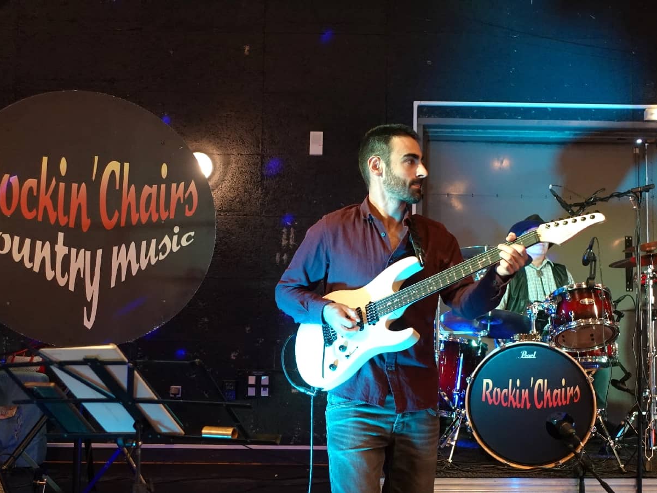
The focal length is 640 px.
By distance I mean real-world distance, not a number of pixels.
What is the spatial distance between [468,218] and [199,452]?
130 inches

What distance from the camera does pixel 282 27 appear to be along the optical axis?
5.82 metres

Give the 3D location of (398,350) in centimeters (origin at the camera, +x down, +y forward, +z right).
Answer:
(43, 262, 29)

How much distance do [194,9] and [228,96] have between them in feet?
2.83

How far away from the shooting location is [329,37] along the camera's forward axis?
581 centimetres

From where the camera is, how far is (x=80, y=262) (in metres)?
4.70

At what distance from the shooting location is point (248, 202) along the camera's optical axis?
5758mm

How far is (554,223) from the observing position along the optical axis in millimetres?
2806

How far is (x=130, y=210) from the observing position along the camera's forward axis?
4.89 m

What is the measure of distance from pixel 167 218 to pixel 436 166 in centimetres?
270

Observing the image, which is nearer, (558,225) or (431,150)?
(558,225)

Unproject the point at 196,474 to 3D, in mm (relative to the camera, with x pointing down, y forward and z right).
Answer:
(1837, 5200, -1062)

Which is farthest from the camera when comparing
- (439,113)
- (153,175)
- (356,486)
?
(439,113)

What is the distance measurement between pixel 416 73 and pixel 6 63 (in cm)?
367

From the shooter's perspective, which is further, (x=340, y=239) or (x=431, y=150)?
(x=431, y=150)

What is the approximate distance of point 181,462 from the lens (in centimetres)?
547

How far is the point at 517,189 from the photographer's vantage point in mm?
6271

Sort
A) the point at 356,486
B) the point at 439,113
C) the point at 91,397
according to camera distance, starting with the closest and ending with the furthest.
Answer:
the point at 356,486 < the point at 91,397 < the point at 439,113

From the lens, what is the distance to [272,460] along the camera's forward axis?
545 cm

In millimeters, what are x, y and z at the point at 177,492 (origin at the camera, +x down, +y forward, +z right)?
(1805, 4740, -1103)

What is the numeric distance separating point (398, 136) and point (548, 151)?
3.92 meters

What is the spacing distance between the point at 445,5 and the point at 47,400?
15.4 ft

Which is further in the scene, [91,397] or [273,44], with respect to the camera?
[273,44]
